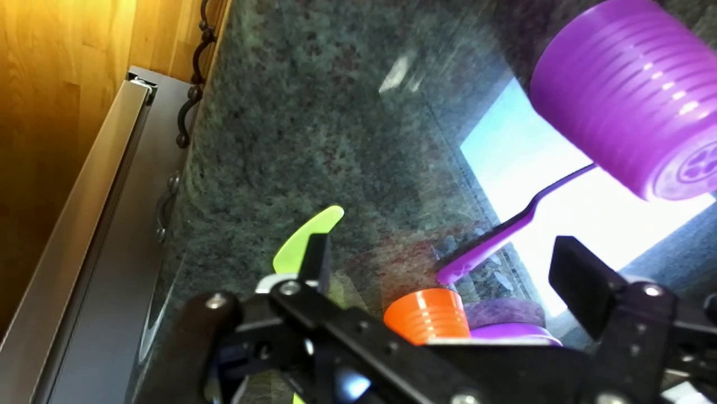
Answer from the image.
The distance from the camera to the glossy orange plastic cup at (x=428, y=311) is 35.8 centimeters.
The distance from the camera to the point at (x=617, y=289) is 12.3 centimeters.
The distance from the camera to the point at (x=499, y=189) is 29.1 centimeters.
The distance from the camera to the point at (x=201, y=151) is 23.1 centimeters.
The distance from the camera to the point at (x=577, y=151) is 27.7 centimeters.
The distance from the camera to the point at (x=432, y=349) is 9.2 centimeters.
